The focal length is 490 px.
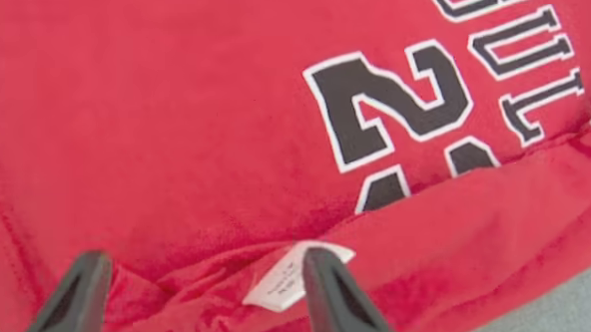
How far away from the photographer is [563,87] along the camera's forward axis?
0.899 feet

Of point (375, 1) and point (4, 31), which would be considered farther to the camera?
point (375, 1)

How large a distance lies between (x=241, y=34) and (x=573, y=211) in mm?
166

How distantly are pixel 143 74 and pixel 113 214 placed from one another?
5.2 cm

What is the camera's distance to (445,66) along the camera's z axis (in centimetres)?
24.2

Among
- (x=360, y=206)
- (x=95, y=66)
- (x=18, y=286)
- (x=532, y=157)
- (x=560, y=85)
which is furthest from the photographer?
(x=560, y=85)

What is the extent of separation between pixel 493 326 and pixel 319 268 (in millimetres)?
176

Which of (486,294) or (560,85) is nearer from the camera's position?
(486,294)

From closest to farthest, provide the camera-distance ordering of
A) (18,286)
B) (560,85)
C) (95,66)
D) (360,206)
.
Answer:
1. (18,286)
2. (95,66)
3. (360,206)
4. (560,85)

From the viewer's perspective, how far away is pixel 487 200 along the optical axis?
202 mm

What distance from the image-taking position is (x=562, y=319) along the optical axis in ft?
0.879

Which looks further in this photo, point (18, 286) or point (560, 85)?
point (560, 85)

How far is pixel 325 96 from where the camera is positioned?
20.7 centimetres

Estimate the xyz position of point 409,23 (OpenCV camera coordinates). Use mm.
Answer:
(49, -63, 237)

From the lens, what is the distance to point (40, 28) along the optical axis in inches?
6.09

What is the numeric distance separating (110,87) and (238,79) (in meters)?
0.049

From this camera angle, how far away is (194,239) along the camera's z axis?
0.548 ft

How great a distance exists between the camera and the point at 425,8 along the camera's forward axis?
0.244 meters

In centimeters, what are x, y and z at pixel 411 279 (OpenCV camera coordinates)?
(4.2, 4.2, 19.3)

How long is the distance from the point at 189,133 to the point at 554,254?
181mm

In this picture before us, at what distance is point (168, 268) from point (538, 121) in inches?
7.69

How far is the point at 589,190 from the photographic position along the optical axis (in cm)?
24.9

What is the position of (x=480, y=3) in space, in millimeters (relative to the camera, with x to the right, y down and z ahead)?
(87, -78, 261)
